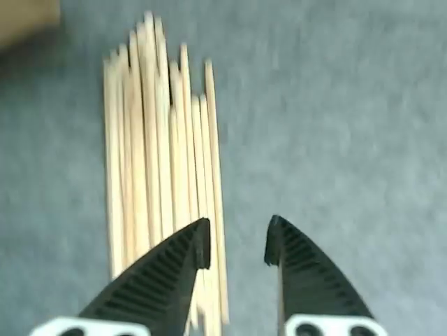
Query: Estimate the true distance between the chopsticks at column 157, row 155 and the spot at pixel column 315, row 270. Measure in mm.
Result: 142 mm
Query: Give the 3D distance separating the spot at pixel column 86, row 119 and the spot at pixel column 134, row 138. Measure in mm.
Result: 36 mm
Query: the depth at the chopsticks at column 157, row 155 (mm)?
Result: 209 mm
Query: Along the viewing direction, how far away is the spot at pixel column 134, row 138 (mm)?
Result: 206 mm
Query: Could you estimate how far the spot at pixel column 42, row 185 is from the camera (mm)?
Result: 214 mm
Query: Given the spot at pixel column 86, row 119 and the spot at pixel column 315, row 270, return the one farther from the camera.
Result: the spot at pixel column 86, row 119
